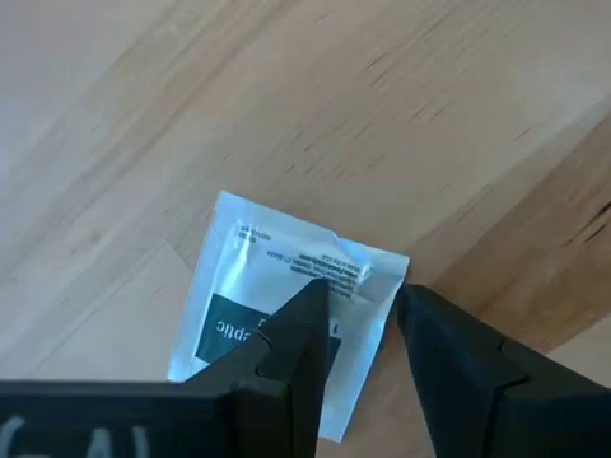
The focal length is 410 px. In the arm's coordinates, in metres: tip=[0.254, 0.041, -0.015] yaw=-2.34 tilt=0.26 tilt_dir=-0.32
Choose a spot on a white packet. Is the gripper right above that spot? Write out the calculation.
White packet: at (267, 249)
Spot straight below the gripper: (376, 305)
Offset right in the picture: about -0.024 m
Offset up in the picture: about 0.017 m
Picture right, in the arm's axes = (cos(yaw), sin(yaw)) = (cos(-2.34), sin(-2.34)) = (-0.696, -0.718)
Picture up, in the arm's axes = (-sin(yaw), cos(yaw)) = (0.718, -0.696)
Move = offset right * picture right + offset up * picture up = -0.024 * (-0.696, -0.718) + 0.017 * (0.718, -0.696) = (0.029, 0.005) m
New position = tip + move = (0.254, 0.041) + (0.029, 0.005) = (0.283, 0.046) m
Length of the move = sqrt(0.029^2 + 0.005^2) = 0.029 m
Lined up (within 0.02 m)? 0.029 >= 0.02, so no
